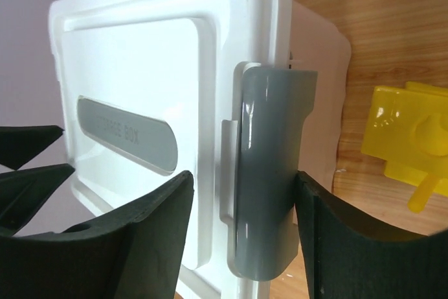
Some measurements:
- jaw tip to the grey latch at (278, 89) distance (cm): 5.2
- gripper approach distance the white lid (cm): 6.9
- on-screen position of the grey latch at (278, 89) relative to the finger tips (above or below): above
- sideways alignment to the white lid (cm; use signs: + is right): -5.4
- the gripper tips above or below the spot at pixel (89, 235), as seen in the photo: above
